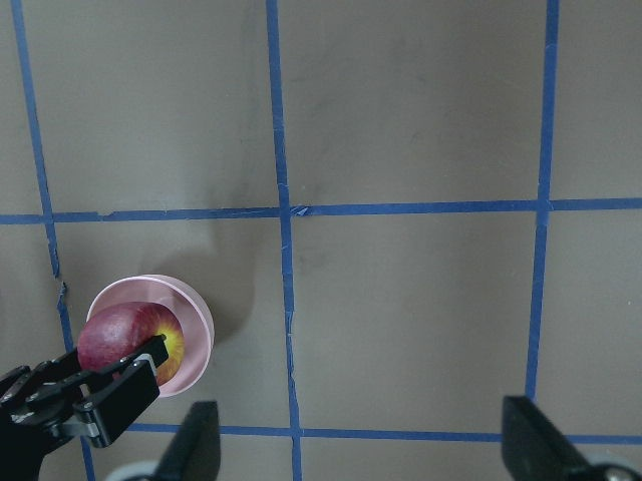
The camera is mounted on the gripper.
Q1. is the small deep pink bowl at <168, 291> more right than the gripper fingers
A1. No

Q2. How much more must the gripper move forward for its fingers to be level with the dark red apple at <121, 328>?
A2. Approximately 209 millimeters

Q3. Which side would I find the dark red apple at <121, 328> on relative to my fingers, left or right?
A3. Left

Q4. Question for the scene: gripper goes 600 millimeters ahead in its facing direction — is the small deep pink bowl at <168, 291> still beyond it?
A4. No

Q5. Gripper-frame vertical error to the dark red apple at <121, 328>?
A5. 34 millimeters down

